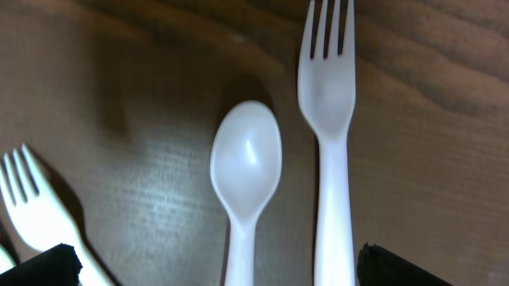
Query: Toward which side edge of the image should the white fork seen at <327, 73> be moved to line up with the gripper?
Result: Left
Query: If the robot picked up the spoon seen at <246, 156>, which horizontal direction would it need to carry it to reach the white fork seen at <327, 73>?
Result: Right
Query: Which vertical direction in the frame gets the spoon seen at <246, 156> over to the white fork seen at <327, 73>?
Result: Up
